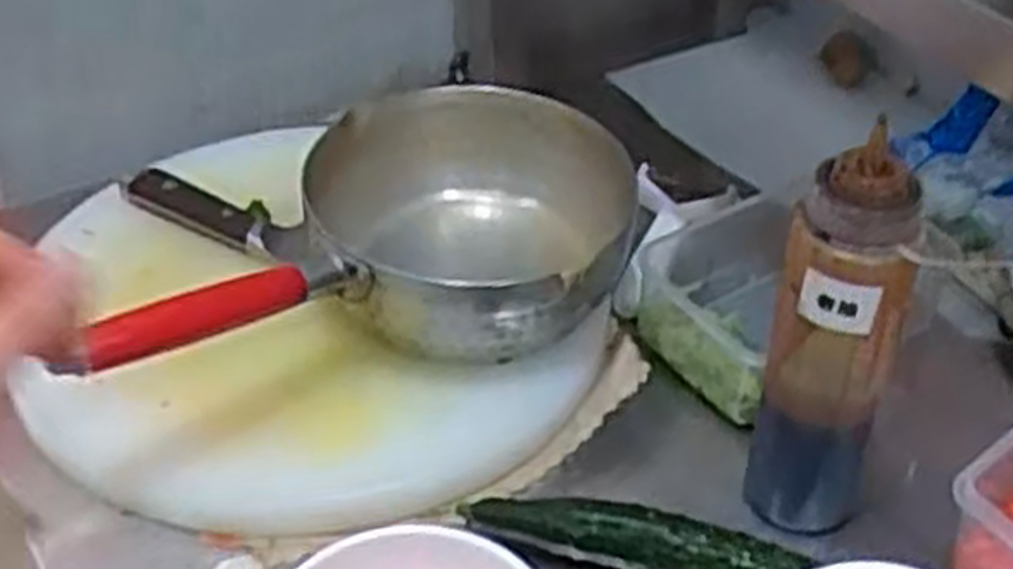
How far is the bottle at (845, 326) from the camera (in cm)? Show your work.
Opposite edges: (879, 117), (797, 535)
Physical size ≈ 23.0 cm
Apparent size = √((879 - 797)² + (535 - 117)²) = 426 px
Focal length ≈ 1240 px
Depth = focal length × physical size / apparent size = 1240 × 23.0 / 426 = 66.9 cm
